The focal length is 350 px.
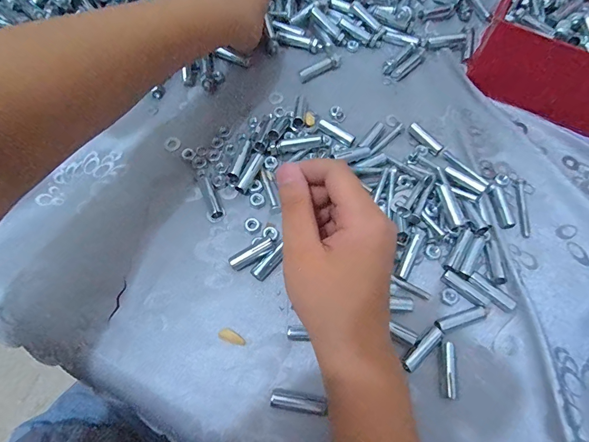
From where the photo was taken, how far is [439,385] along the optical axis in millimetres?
256

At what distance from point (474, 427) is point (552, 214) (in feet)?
0.665

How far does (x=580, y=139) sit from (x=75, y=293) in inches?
19.53

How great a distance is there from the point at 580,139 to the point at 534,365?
24.6cm

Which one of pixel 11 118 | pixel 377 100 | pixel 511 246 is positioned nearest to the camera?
pixel 11 118

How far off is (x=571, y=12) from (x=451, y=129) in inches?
6.80

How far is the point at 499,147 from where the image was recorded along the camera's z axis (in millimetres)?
350

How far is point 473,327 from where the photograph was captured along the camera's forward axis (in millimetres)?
274

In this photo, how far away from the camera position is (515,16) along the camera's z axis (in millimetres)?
360

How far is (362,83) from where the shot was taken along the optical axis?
37.9cm

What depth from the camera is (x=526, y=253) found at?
0.996ft

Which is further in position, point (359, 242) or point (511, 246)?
point (511, 246)

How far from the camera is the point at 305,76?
14.85 inches

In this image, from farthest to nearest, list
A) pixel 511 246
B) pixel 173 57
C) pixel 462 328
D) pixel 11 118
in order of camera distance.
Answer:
pixel 511 246 → pixel 462 328 → pixel 173 57 → pixel 11 118

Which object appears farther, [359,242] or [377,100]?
[377,100]

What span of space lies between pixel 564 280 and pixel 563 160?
12.9cm

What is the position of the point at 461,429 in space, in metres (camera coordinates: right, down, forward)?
(0.120, 0.150, 0.249)

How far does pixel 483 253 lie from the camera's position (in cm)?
29.5

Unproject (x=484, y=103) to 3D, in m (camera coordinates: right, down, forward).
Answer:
(0.204, -0.126, 0.371)

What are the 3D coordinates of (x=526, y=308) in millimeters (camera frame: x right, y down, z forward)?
(182, 69, 272)

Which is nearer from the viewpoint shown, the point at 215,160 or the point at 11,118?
the point at 11,118

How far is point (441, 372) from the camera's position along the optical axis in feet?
0.850
